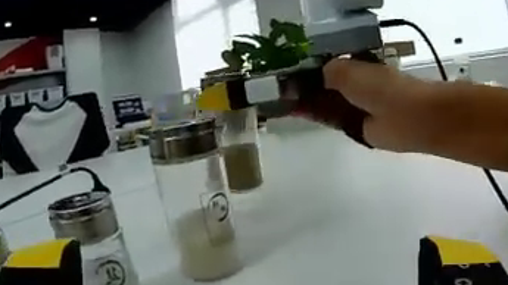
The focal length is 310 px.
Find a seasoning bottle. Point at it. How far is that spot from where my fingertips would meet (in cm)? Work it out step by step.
Where the fingertips would meet: pixel (246, 226), depth ~ 12.4 cm
Seasoning bottle: pixel (186, 153), depth ~ 20.8 cm
Forward = object depth - fingertip depth = 20.8 - 12.4 = 8.4 cm
Right of the fingertips ~ -4.3 cm
Down from the fingertips ~ -1.9 cm
Total distance = sqrt(forward**2 + right**2 + down**2) = sqrt(8.4**2 + (-4.3)**2 + (-1.9)**2) = 9.6 cm
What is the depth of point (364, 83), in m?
0.223
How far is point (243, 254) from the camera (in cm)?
24.9
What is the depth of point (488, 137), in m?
0.158
